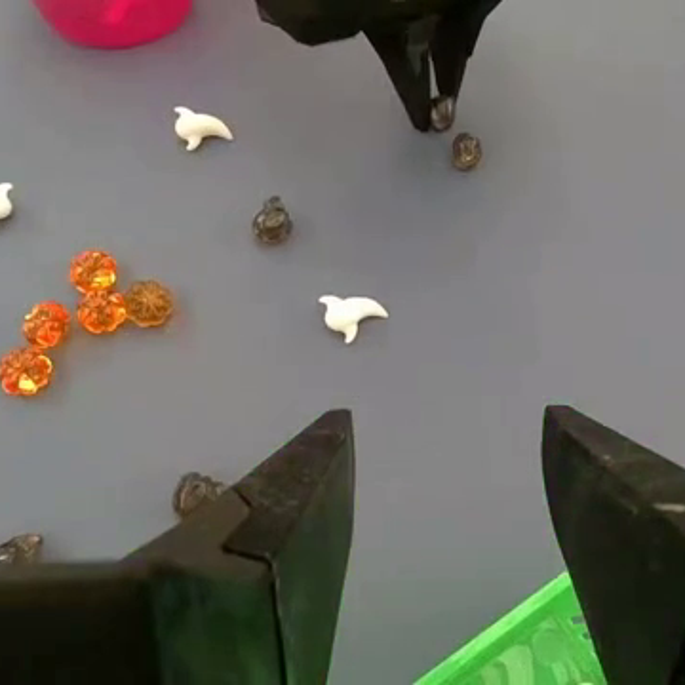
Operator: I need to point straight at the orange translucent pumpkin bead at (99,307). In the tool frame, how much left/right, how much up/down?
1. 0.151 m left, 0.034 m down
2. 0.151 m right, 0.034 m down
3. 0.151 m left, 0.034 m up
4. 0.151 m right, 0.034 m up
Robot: 1. 0.151 m left, 0.034 m down
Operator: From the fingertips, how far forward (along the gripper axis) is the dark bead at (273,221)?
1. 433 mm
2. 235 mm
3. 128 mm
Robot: 2. 235 mm
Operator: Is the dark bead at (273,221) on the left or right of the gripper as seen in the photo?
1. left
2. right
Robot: 1. left
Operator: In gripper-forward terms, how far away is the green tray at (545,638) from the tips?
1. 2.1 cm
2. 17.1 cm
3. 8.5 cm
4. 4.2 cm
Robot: 3. 8.5 cm
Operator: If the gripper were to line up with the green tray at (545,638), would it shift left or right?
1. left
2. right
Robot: 2. right
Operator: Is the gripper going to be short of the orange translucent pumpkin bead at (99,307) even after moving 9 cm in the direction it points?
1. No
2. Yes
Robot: 2. Yes
